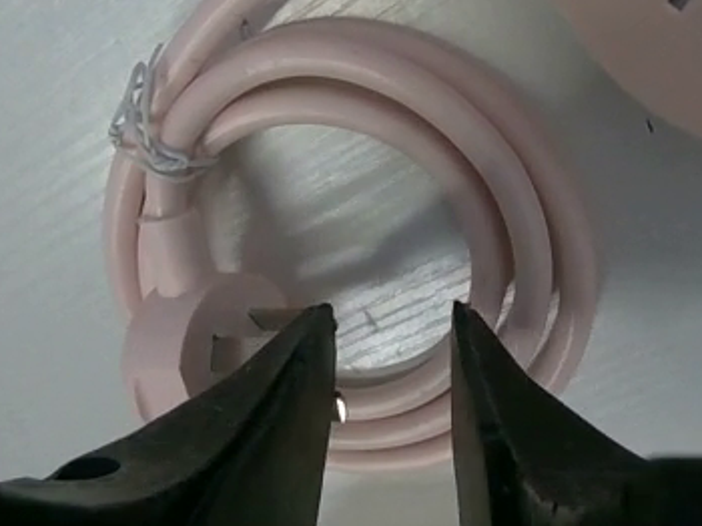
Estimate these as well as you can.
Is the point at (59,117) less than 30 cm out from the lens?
yep
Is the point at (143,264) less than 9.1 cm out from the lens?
nope
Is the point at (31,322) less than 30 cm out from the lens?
yep
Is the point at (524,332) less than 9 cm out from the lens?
nope
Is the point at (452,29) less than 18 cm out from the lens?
yep
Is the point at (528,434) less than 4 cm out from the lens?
nope
